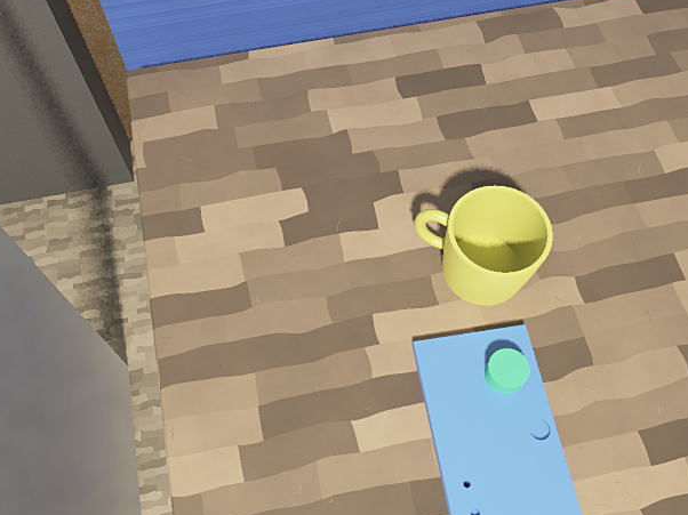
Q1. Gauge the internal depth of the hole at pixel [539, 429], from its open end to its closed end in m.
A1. 0.003 metres

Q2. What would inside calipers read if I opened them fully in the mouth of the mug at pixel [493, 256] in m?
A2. 0.078 metres

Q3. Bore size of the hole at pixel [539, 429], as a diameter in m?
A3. 0.017 metres

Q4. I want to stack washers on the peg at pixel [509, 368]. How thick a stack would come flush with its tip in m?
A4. 0.018 metres

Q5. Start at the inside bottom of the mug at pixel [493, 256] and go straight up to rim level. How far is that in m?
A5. 0.071 metres

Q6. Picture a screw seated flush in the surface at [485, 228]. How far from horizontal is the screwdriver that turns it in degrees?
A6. 6°

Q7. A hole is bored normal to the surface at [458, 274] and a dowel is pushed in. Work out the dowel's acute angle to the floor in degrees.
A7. 4°

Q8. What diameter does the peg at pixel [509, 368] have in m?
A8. 0.033 metres

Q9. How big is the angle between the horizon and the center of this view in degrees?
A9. 64°

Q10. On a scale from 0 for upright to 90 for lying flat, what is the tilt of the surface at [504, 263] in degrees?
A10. 90°

